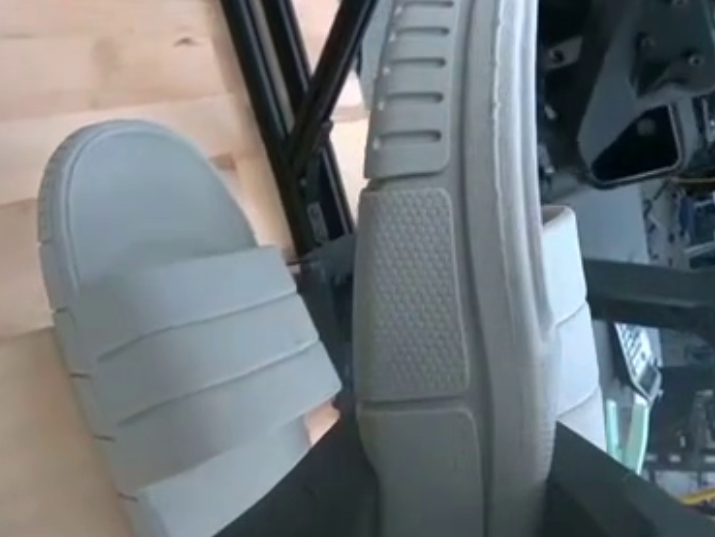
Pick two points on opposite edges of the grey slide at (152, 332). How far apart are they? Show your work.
Real span: about 9.2 cm
Edges: (70, 369), (288, 273)
Span in pixels = sqrt((288 - 70)^2 + (369 - 273)^2) = 238 px
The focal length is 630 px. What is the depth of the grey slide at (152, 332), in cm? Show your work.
Distance from the camera = focal length * real span / span in pixels = 630 * 9.2 / 238 = 24.4 cm
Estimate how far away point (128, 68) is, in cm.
44.6
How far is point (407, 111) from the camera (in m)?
0.086
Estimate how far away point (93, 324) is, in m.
0.223
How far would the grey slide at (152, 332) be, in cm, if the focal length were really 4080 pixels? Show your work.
Distance from the camera = focal length * real span / span in pixels = 4080 * 9.2 / 238 = 157.7 cm
